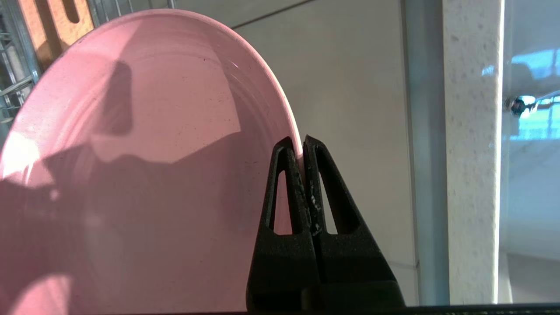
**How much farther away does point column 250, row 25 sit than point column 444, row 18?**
Roughly 4.3 inches.

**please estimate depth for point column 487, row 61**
I'd estimate 9.1 inches.

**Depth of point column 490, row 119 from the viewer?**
The depth is 9.5 inches.

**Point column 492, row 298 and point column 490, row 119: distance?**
About 6.9 inches, straight-line.

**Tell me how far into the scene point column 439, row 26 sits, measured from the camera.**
I'd say 9.7 inches.

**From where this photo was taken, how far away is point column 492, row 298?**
Its depth is about 10.8 inches.

